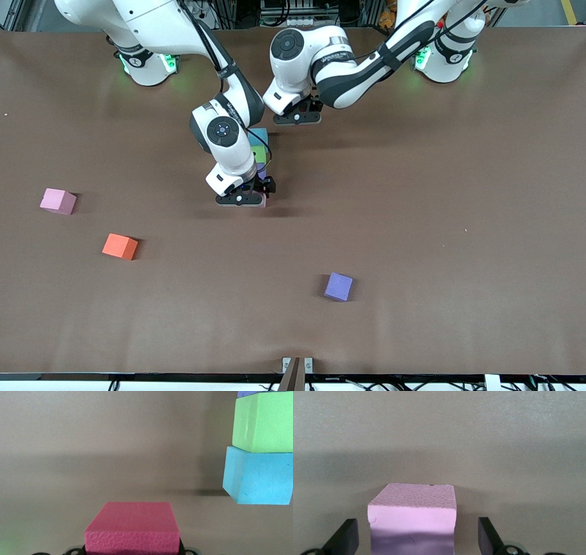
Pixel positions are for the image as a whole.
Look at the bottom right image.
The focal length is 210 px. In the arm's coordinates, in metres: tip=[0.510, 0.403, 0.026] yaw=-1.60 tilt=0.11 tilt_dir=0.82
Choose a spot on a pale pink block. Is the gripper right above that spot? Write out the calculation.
Pale pink block: pixel (412, 508)
Going straight down, the gripper lands at: (418, 520)
Offset right in the picture ≈ 0.002 m
Offset up in the picture ≈ 0.023 m
Picture right, in the arm's axes = (cos(yaw), sin(yaw)) = (cos(-1.60), sin(-1.60)) = (-0.029, -1.000)
Picture up, in the arm's axes = (-sin(yaw), cos(yaw)) = (1.000, -0.029)
Move = offset right × picture right + offset up × picture up = 0.002 × (-0.029, -1.000) + 0.023 × (1.000, -0.029) = (0.023, -0.003) m
New position = tip + move = (0.510, 0.403) + (0.023, -0.003) = (0.533, 0.400) m
Length of the move = √(0.023² + (-0.003)²) = 0.023 m
Lined up (within 0.02 m)? 0.023 ≥ 0.02, so no
